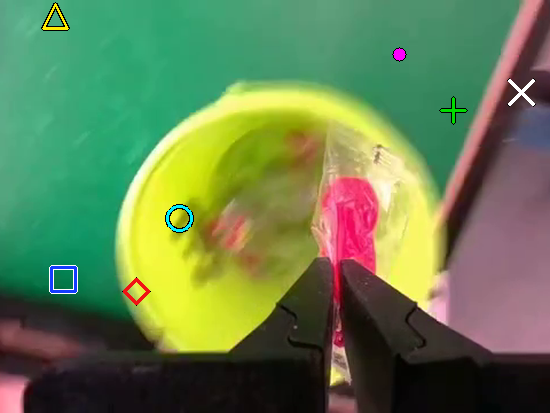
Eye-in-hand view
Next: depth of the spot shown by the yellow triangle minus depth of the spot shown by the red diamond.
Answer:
Around 73 millimetres deeper.
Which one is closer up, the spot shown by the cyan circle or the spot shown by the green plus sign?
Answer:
Going with the spot shown by the cyan circle.
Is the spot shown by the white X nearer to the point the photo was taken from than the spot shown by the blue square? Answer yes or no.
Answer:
Yes
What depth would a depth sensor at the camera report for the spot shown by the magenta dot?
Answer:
Around 251 millimetres.
